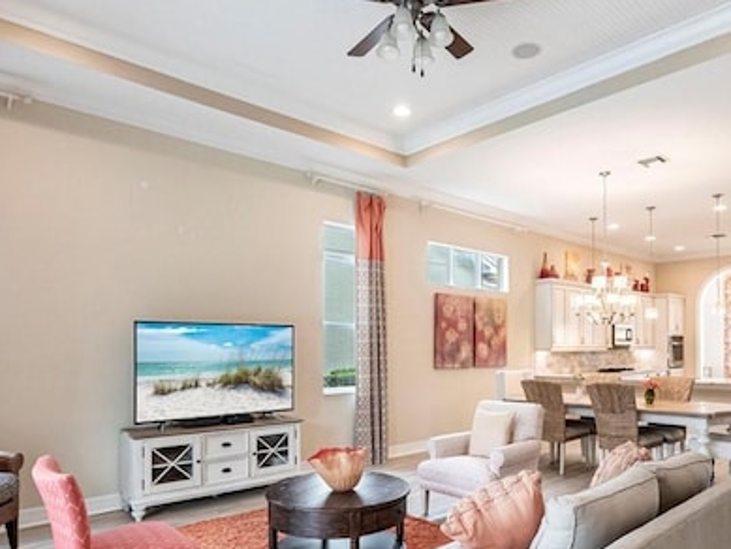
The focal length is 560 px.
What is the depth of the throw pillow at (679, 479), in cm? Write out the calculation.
Edge pixels: (658, 487), (714, 471)
True span ≈ 24.3 cm
Span in pixels = √((714 - 658)² + (487 - 471)²) = 58 px
Depth = focal length × true span / span in pixels = 560 × 24.3 / 58 = 234.6 cm
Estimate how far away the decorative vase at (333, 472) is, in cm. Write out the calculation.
Edge pixels: (307, 461), (367, 461)
True span ≈ 34.2 cm
Span in pixels = 367 - 307 = 60 px
Depth = focal length × true span / span in pixels = 560 × 34.2 / 60 = 319.2 cm
